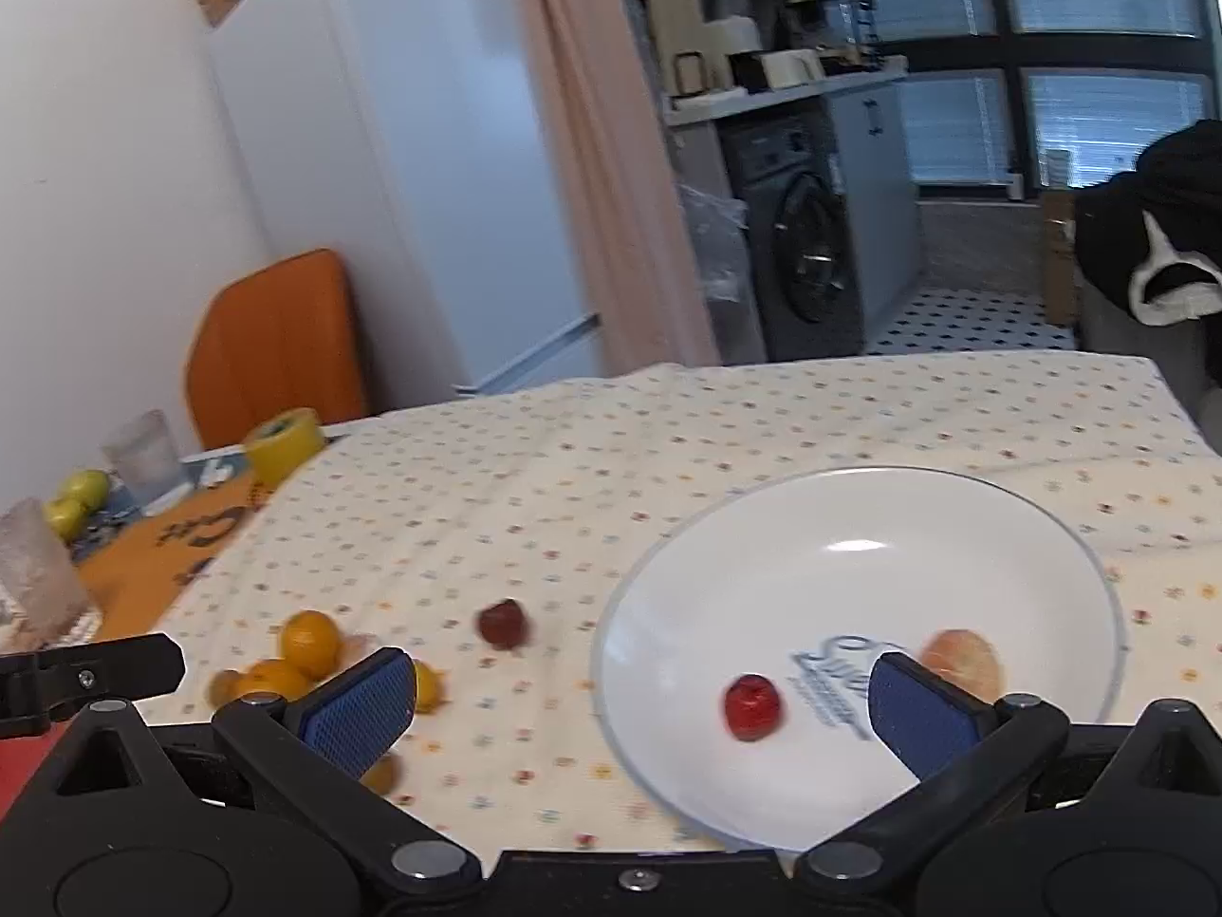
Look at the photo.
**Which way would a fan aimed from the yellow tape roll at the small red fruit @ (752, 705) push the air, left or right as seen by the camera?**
right

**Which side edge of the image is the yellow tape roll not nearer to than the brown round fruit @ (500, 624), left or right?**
right

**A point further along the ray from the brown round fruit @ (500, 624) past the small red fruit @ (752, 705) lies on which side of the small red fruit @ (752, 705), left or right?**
right

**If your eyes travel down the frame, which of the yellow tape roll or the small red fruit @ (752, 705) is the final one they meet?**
the small red fruit

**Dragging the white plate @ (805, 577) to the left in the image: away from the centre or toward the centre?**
toward the centre

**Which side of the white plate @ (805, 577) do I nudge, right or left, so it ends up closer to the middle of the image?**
right

